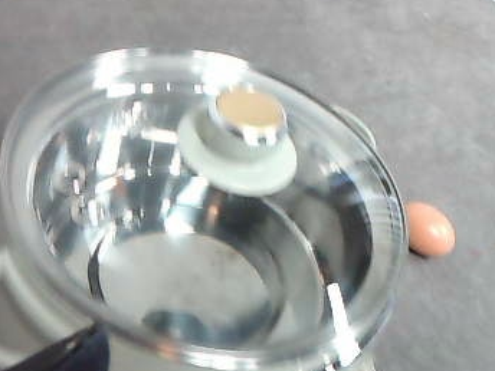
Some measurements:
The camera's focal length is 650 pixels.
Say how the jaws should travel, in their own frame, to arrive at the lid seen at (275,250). left by 4.1 centimetres / down by 13.2 centimetres / forward by 34.0 centimetres
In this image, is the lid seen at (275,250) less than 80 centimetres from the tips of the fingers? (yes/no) yes
